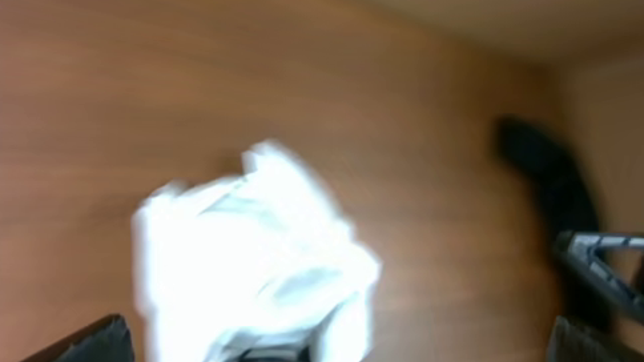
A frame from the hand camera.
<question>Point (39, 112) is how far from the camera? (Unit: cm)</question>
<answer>32.7 centimeters</answer>
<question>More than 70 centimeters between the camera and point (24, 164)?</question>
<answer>no</answer>
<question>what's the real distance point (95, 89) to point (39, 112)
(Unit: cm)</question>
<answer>4.4 centimeters</answer>
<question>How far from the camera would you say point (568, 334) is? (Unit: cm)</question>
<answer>8.5 centimeters</answer>
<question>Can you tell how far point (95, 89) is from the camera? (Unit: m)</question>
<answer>0.353 meters</answer>
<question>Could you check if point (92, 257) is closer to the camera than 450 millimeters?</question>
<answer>yes</answer>
